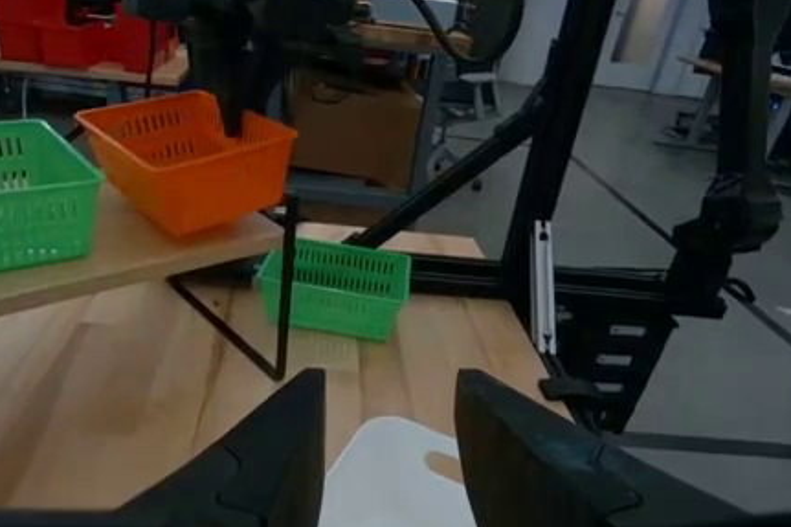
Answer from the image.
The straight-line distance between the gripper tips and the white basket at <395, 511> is thirty-four centimetres.
